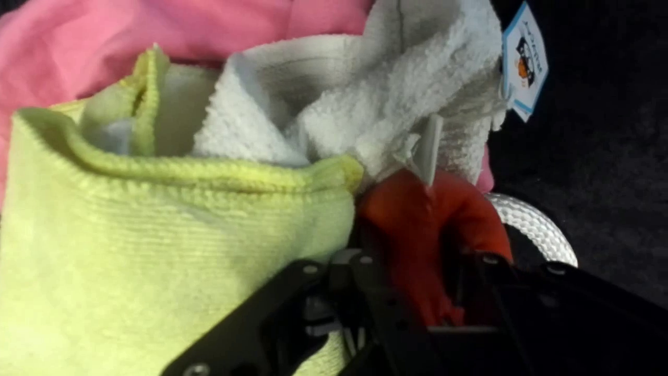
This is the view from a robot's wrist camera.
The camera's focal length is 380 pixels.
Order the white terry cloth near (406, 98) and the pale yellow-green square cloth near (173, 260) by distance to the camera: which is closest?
the pale yellow-green square cloth

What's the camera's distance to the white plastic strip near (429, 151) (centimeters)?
14.2 cm

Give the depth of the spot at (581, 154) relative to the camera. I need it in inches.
7.2 in

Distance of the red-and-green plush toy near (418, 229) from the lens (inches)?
5.4 in

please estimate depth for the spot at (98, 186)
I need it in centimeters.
10.4 cm

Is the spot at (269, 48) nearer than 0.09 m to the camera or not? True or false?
false

